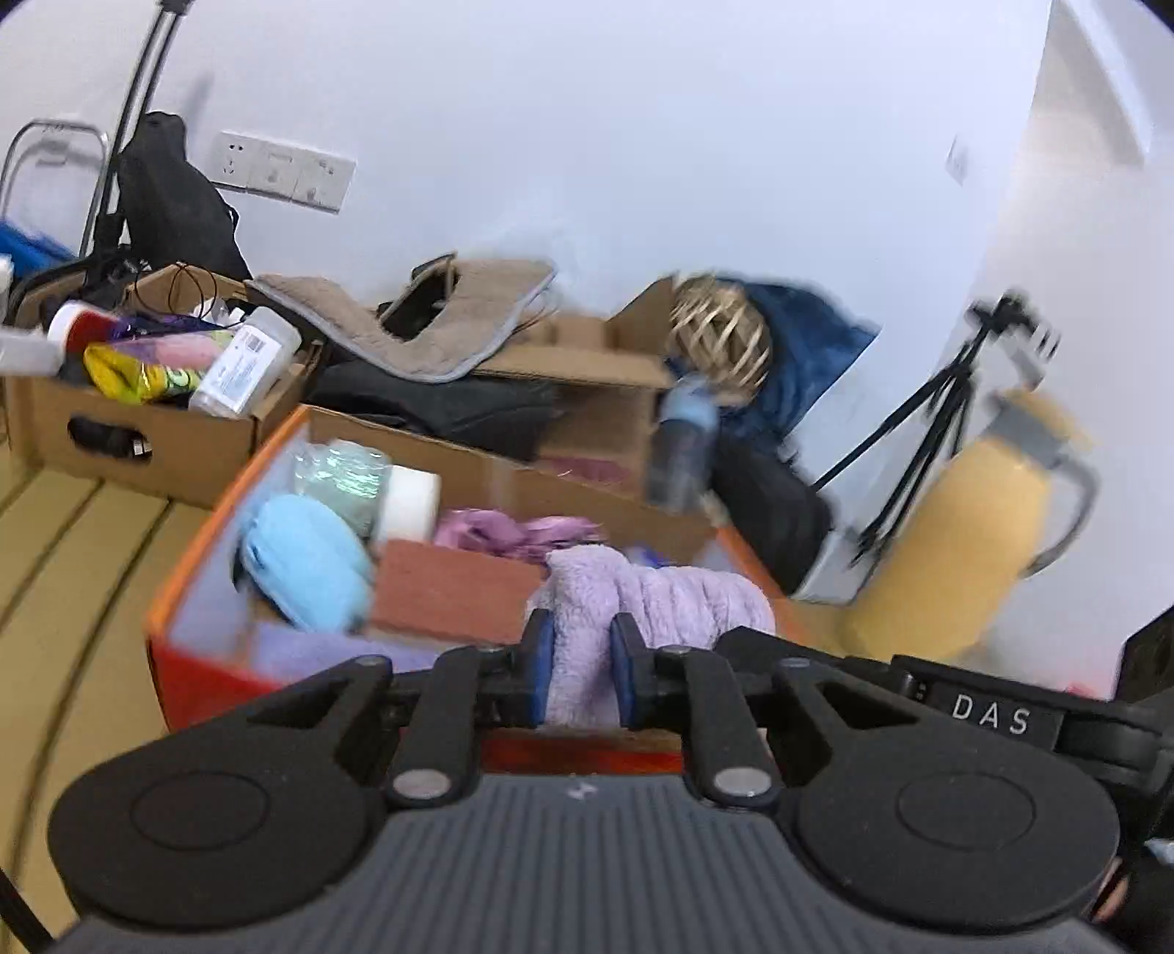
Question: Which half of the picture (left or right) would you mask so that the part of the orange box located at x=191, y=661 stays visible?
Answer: Right

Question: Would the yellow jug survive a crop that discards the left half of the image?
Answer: Yes

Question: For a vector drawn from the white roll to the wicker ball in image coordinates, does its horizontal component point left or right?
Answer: Right

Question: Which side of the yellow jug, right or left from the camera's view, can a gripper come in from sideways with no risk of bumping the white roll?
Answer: Right

